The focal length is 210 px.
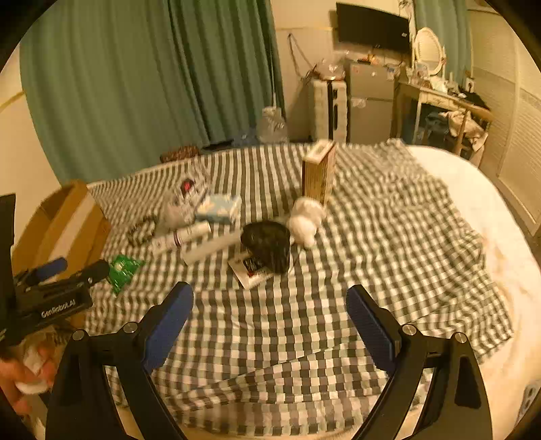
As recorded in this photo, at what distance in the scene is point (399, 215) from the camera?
0.980 ft

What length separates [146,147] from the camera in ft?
3.77

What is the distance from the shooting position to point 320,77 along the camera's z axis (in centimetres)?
124.3

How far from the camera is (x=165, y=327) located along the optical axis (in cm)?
7.5

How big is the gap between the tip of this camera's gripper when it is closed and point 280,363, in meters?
0.13

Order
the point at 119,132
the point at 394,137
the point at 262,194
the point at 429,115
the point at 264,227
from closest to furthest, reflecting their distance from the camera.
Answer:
the point at 264,227
the point at 262,194
the point at 119,132
the point at 429,115
the point at 394,137

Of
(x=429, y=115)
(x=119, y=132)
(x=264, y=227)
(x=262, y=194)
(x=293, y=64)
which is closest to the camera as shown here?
(x=264, y=227)

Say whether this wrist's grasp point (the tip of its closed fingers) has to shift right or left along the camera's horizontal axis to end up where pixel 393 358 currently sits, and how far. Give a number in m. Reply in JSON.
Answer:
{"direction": "right", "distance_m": 0.046}

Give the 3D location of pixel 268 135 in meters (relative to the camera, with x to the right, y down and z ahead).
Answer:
(-0.010, -0.669, 1.428)

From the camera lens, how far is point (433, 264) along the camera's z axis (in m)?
0.23

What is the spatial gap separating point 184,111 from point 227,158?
5.393ft

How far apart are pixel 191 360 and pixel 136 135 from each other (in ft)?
4.39

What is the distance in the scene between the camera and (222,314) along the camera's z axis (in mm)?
237

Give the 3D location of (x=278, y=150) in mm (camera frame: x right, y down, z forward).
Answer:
(20, -178, 464)

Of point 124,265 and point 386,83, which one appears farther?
point 386,83

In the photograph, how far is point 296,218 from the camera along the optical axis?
28.0cm

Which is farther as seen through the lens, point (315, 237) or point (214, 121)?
point (214, 121)

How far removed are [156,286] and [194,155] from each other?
1.62m

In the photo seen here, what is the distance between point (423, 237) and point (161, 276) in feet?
1.38

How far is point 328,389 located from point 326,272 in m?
0.14

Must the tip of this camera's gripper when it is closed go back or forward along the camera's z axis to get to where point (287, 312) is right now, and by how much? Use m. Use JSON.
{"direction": "forward", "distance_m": 0.099}

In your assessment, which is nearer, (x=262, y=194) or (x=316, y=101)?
(x=262, y=194)

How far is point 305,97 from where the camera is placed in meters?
1.63

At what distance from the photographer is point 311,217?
0.28 metres

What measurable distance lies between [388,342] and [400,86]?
83.35 inches

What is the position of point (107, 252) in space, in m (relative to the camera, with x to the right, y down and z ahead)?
(-0.342, 0.054, 0.337)

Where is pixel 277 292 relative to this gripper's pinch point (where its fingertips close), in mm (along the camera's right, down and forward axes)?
(7, 41, 110)
